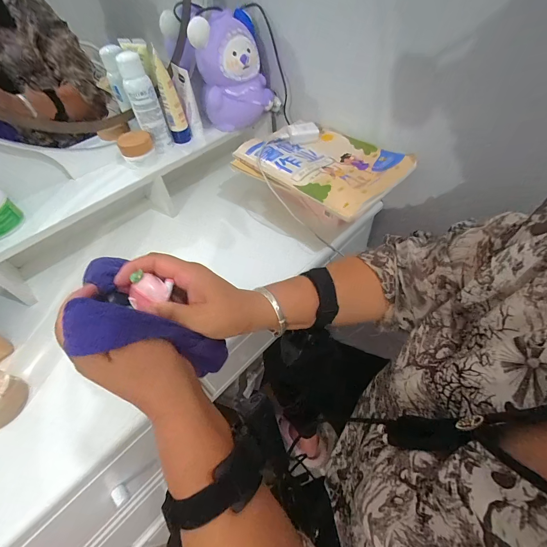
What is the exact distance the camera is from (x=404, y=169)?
0.474 metres

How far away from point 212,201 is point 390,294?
41.1 cm

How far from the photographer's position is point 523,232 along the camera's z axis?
0.227m

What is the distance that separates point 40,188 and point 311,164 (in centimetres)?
45.2

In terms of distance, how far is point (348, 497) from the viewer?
377 mm

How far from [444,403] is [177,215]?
1.713ft

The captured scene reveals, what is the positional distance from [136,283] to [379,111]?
0.456 m

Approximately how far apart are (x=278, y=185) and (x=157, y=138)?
9.37 inches

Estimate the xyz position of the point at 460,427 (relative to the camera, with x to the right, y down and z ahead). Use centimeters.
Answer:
(13.1, 10.8, 20.3)

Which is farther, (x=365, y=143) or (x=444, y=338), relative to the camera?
(x=365, y=143)

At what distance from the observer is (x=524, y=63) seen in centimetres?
34.1

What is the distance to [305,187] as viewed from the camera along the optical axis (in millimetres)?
454

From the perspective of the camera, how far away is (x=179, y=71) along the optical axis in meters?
0.510

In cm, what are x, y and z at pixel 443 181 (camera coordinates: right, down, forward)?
(28.1, -15.2, 47.9)

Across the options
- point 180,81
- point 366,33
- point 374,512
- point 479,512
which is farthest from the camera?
point 180,81

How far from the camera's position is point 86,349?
211mm

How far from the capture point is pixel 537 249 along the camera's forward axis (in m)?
0.218

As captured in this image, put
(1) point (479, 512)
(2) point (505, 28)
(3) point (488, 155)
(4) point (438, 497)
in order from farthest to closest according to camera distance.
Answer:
(3) point (488, 155) → (2) point (505, 28) → (4) point (438, 497) → (1) point (479, 512)

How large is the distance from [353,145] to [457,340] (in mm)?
383

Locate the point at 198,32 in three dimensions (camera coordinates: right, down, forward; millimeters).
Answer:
(-126, -404, 485)

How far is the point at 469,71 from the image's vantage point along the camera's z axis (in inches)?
14.61

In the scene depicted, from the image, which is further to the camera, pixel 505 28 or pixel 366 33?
pixel 366 33

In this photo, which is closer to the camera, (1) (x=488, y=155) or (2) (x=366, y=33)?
(2) (x=366, y=33)
